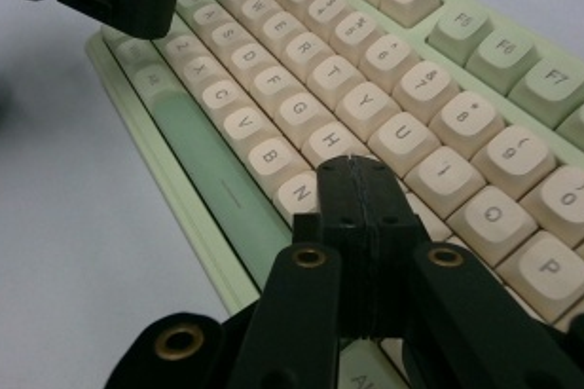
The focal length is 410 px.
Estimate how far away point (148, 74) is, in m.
0.18
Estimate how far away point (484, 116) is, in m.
0.13
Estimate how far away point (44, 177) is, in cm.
19.5
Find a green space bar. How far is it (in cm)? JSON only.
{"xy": [251, 224], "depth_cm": 13.1}
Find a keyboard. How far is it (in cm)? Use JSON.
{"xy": [327, 57], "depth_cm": 16.0}
